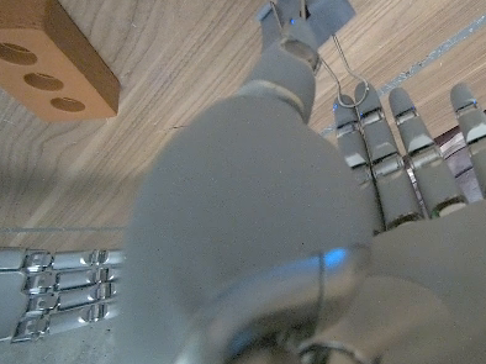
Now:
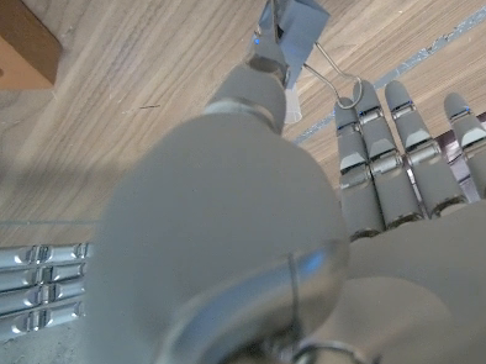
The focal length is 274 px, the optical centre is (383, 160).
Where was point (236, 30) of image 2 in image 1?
[250, 66]
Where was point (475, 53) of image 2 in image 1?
[447, 74]
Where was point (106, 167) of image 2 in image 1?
[136, 178]
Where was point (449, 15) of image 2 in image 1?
[421, 47]
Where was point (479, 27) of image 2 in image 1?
[447, 54]
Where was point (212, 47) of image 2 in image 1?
[232, 79]
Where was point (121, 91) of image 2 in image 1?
[158, 116]
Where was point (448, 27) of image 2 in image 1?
[421, 56]
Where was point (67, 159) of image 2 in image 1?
[106, 172]
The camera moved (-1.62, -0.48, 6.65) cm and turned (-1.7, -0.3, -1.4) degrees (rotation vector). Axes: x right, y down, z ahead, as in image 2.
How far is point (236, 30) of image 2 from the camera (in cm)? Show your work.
In image 1: (250, 66)
Lens distortion: small, but non-square pixels can throw off triangulation
Depth ≈ 24.7 cm
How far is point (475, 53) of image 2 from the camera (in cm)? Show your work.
In image 1: (447, 74)
Lens distortion: small, but non-square pixels can throw off triangulation
Depth ≈ 37.5 cm
